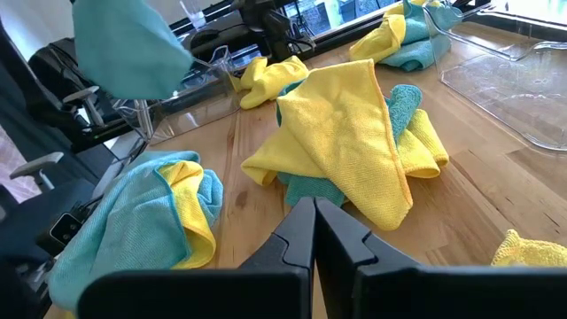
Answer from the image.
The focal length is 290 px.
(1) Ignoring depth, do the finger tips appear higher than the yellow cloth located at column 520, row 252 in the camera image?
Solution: yes
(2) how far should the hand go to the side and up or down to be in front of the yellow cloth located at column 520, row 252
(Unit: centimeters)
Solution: 14.1 right, 6.6 down
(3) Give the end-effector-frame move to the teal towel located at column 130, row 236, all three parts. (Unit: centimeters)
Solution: 17.1 left, 11.6 down, 14.6 forward
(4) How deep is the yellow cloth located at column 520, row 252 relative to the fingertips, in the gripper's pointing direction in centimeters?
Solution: 5.9
